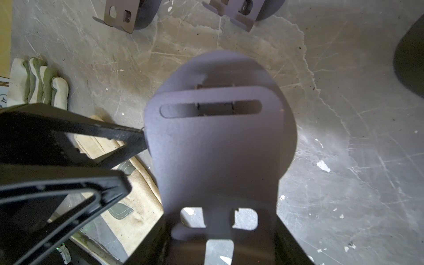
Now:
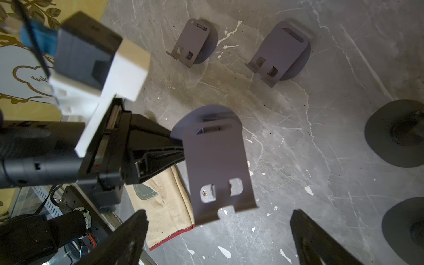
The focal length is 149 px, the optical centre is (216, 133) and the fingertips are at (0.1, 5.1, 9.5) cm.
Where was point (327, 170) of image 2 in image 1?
[345, 134]
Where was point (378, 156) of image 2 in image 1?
[418, 97]
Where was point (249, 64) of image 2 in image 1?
[210, 4]
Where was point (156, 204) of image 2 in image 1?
[136, 221]
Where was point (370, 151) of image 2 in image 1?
[405, 91]
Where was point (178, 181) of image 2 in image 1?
[153, 188]
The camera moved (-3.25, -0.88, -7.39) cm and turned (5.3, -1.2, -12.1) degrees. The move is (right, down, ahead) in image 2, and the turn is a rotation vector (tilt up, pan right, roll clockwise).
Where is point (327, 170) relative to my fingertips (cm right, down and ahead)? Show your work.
In image 1: (345, 134)
Lens distortion: small
Without the rotation = (345, 134) rotated by (-5.3, 1.2, 12.1) degrees = (348, 176)
Parallax in x = 348 - 327 = 21 px
Pixels from centre = 348 - 216 = 132 px
Depth = (focal length * move right - pixels from centre * move ahead) / parallax = (149 * (-3.25) - 132 * (-7.39)) / 21 = (-484.25 - (-975.48)) / 21 = 491.23 / 21 = 23.4 cm
Right of the camera ~ 17.3 cm
Down from the camera ~ 5.5 cm
Offset = (right, down, depth) - fingertips = (17.3, 5.5, 23.4) - (0.1, 5.1, 9.5) = (17.2, 0.4, 13.9) cm
Between the fingers? no
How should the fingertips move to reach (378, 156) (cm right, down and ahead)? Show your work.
In image 1: (418, 97)
Lens distortion: small
Without the rotation = (418, 97) rotated by (-5.3, 1.2, 12.1) degrees = (428, 155)
Parallax in x = 428 - 378 = 50 px
Pixels from centre = 428 - 216 = 212 px
Depth = (focal length * move right - pixels from centre * move ahead) / parallax = (149 * (-3.25) - 212 * (-7.39)) / 50 = (-484.25 - (-1566.68)) / 50 = 1082.43 / 50 = 21.6 cm
Right of the camera ~ 23.5 cm
Down from the camera ~ 3.2 cm
Offset = (right, down, depth) - fingertips = (23.5, 3.2, 21.6) - (0.1, 5.1, 9.5) = (23.4, -1.9, 12.1) cm
Between the fingers? no
